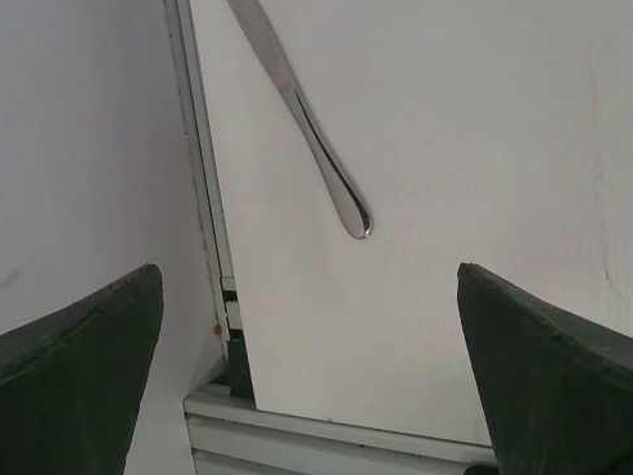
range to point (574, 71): 8.5 in
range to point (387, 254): 11.0 in
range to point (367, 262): 11.3 in
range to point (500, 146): 9.4 in
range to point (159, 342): 14.9 in
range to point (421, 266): 10.7 in
